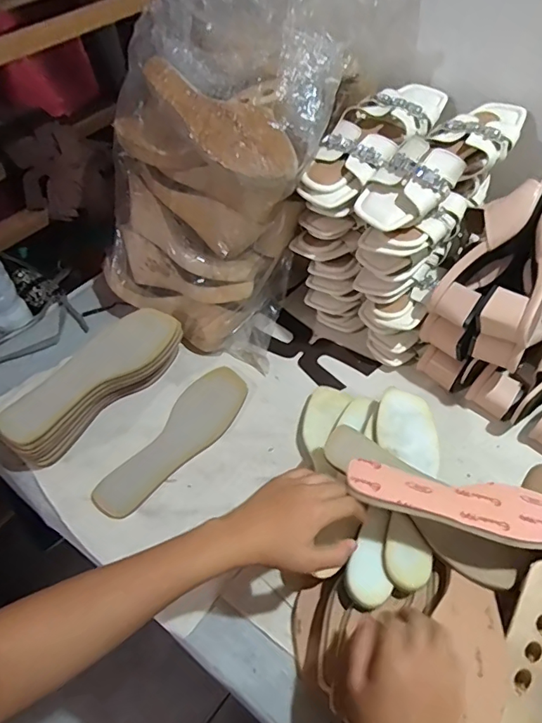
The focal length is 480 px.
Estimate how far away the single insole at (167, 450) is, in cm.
63.3
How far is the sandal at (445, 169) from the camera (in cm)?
58.5
